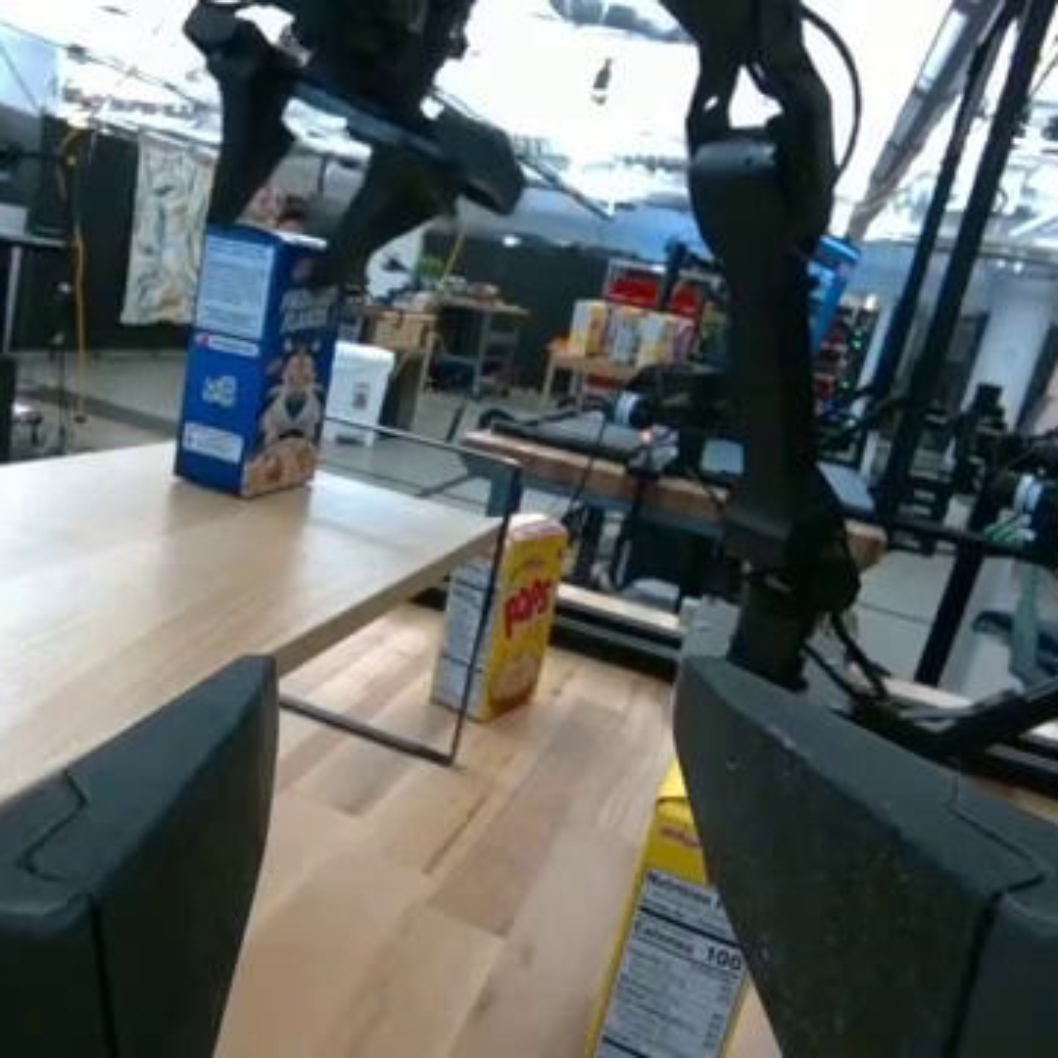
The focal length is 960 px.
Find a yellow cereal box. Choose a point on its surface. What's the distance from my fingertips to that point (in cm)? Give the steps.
Where the fingertips would meet: pixel (491, 703), depth ≈ 11.0 cm
Yellow cereal box: pixel (504, 645), depth ≈ 60.9 cm
Forward = object depth - fingertip depth = 60.9 - 11.0 = 49.9 cm
Right of the fingertips ≈ 5.4 cm
Down from the fingertips ≈ 5.0 cm
Straight-line distance = sqrt(forward^2 + right^2 + down^2) = sqrt(49.9^2 + 5.4^2 + 5.0^2) = 50.4 cm
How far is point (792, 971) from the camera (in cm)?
8.2
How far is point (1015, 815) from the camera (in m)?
0.068
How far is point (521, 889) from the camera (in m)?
0.446
